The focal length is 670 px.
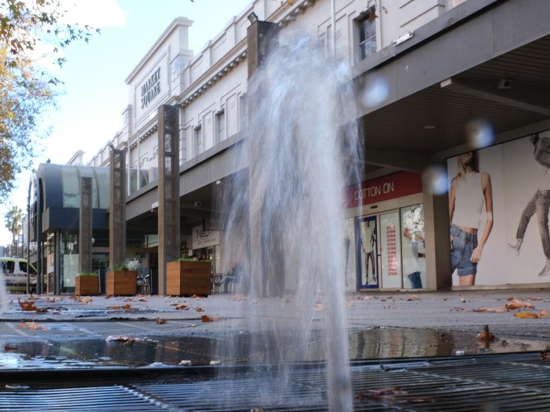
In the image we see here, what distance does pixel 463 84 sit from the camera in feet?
43.5

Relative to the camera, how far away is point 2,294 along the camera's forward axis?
12.6 meters

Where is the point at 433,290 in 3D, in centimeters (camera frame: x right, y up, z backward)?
(469, -250, -2002)

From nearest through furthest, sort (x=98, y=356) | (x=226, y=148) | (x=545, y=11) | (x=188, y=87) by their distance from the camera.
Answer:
1. (x=98, y=356)
2. (x=545, y=11)
3. (x=226, y=148)
4. (x=188, y=87)

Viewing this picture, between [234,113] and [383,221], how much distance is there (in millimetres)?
11619

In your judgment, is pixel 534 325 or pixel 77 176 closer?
pixel 534 325

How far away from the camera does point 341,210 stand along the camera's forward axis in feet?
7.43

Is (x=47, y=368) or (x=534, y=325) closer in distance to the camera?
(x=47, y=368)

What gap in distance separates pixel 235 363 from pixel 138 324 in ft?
11.6

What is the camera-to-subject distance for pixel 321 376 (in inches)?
109

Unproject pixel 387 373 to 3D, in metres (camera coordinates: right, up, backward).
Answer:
(0.48, -0.73, -2.93)

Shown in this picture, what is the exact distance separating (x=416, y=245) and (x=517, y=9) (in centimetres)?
1104

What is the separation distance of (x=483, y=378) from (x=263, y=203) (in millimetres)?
1116

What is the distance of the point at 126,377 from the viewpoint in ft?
9.38

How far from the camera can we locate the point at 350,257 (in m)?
24.6

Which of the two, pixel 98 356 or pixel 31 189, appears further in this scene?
pixel 31 189

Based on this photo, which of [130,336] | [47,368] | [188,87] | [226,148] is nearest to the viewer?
[47,368]

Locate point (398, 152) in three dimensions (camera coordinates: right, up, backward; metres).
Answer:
(3.72, 1.62, -20.37)

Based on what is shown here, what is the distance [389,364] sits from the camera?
3176 mm

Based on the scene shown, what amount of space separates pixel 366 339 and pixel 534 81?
10.8 metres

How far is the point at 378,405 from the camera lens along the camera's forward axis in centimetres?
215

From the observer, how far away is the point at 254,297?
8.56 feet

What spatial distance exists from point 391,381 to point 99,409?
116 cm
